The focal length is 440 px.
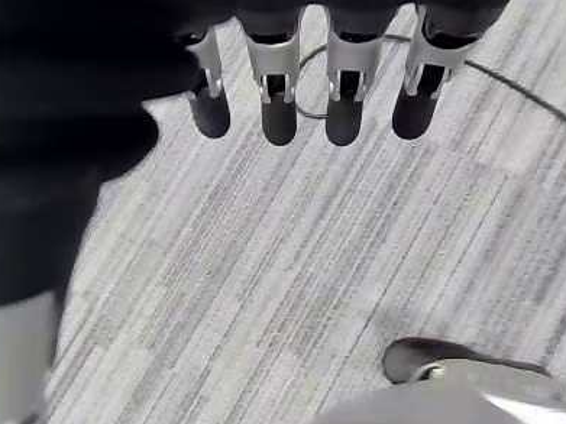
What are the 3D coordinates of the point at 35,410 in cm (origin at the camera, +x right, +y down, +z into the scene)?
(-5.4, 4.3, 9.5)

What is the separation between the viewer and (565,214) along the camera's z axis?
1.908 ft

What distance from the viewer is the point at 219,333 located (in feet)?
2.092

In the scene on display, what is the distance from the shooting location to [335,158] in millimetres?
657

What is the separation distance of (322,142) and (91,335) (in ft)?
1.528

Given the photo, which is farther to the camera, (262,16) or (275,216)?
(275,216)

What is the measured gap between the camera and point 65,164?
0.066 metres

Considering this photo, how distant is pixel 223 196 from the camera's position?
685mm

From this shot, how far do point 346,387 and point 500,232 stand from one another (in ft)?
0.951

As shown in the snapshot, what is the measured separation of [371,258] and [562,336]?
0.805 feet

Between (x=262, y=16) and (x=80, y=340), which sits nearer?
(x=262, y=16)

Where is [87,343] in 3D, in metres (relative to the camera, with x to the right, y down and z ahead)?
(-0.303, 0.204, 0.675)

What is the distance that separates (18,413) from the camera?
0.089 metres

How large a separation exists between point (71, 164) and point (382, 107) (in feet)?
2.095

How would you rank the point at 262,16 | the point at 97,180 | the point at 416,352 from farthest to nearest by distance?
1. the point at 416,352
2. the point at 262,16
3. the point at 97,180

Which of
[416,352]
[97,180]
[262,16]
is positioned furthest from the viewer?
[416,352]

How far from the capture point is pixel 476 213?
601 mm

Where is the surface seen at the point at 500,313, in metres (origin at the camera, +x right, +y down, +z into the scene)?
(0.277, 0.129, 0.571)

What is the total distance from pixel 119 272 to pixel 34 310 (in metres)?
0.652

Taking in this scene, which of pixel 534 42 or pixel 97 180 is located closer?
pixel 97 180

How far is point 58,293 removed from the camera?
8.5 centimetres

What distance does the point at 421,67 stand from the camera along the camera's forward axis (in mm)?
142

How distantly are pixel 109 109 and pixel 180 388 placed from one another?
25.32 inches
